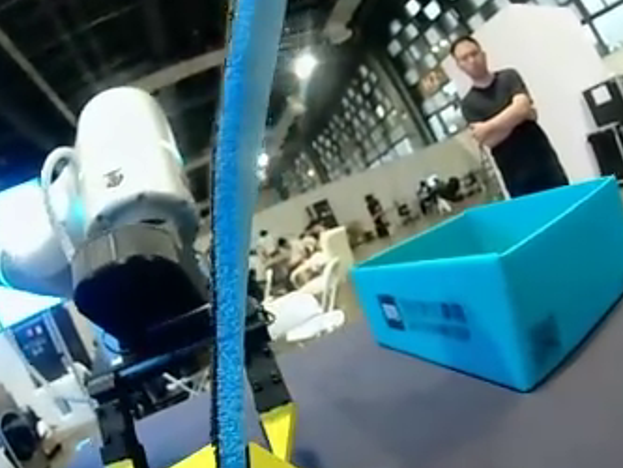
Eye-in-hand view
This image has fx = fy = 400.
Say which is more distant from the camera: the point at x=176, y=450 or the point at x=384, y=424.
It would be the point at x=176, y=450.
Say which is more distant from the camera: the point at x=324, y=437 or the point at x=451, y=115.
It would be the point at x=451, y=115.
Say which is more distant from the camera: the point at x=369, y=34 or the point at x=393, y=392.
It would be the point at x=369, y=34.
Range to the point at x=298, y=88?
Somewhere near 765.2 centimetres.
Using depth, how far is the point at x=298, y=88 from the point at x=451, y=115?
roughly 306.2 centimetres
